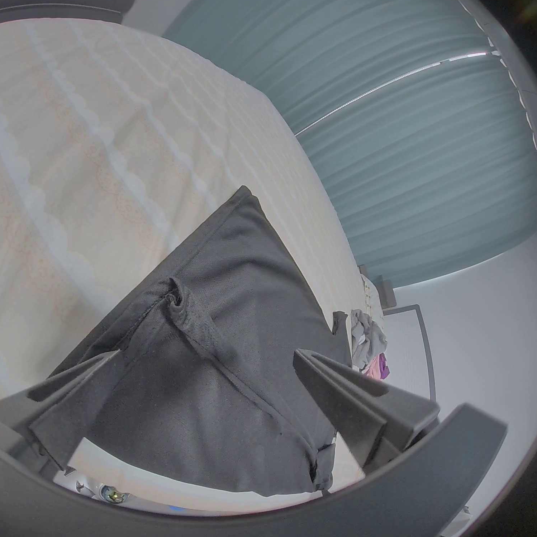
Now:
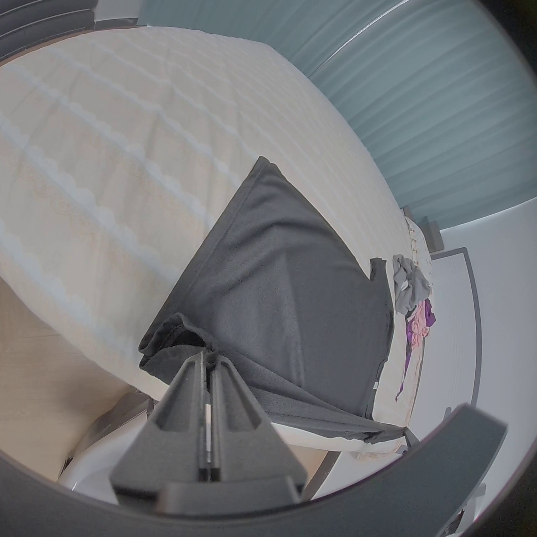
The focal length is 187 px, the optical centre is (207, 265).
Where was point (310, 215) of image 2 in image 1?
[284, 259]
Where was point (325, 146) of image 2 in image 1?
[301, 196]
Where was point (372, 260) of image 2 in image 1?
[335, 314]
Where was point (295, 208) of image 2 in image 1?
[270, 248]
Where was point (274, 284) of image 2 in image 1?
[239, 334]
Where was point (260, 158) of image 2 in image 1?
[243, 187]
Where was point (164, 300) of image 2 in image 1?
[86, 339]
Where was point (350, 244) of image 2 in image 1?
[317, 295]
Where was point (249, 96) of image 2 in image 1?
[241, 129]
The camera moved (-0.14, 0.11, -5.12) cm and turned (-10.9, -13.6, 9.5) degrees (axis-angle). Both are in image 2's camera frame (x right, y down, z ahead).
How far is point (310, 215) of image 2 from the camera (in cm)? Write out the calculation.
Same point in image 1: (284, 259)
Lens distortion: too large to triangulate
Depth by eye ≈ 27.4 cm
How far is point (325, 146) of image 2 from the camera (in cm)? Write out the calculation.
Same point in image 1: (301, 196)
Lens distortion: too large to triangulate
Depth by eye ≈ 42.3 cm
